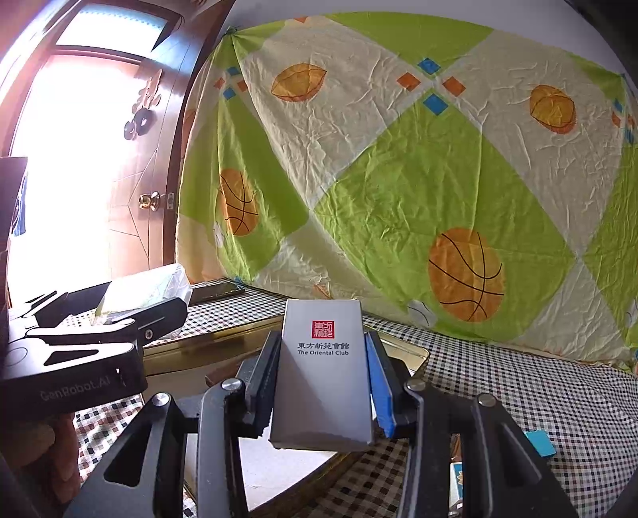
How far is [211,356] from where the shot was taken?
10.29 inches

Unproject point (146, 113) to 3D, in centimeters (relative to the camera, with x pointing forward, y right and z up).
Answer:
(64.4, -71.7, 65.9)

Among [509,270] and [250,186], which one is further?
[250,186]

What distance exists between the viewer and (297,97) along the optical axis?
1.425ft

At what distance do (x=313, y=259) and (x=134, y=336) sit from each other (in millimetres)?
434

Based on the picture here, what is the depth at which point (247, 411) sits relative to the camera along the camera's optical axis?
0.069 metres

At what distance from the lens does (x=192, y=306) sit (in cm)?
43.4

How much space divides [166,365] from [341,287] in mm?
362

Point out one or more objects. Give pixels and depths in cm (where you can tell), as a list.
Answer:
- white carton (325, 375): 10.0 cm
- small blue block (540, 442)

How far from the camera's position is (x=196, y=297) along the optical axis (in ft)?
1.519

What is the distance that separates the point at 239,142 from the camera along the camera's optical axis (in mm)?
515

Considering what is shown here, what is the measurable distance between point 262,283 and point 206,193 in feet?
1.003

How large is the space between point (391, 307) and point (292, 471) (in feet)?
1.210

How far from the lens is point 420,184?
0.376 meters

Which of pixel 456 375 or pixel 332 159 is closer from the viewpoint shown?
pixel 456 375

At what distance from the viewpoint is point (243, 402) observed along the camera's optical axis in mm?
72

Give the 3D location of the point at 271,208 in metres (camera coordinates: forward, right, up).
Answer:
(0.516, -0.110, 0.144)

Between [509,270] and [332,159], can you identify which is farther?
[332,159]
